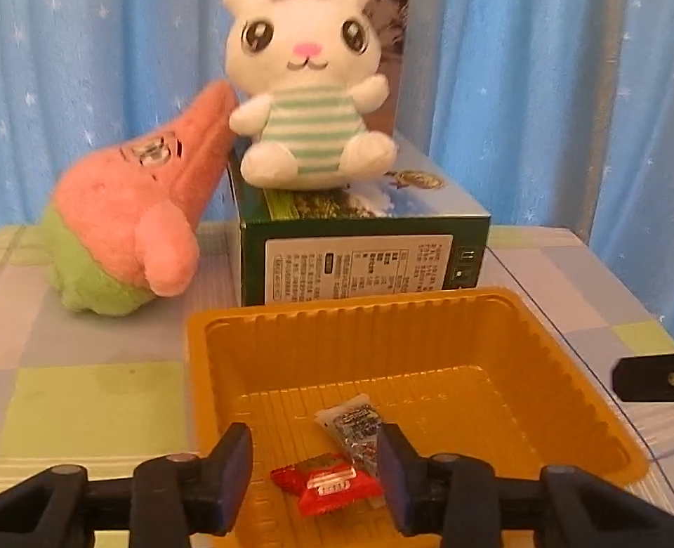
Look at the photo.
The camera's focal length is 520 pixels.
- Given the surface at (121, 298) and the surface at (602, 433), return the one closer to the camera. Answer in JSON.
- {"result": "surface at (602, 433)"}
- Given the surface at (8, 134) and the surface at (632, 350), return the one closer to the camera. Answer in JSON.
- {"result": "surface at (632, 350)"}
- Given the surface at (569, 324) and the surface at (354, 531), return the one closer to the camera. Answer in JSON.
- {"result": "surface at (354, 531)"}
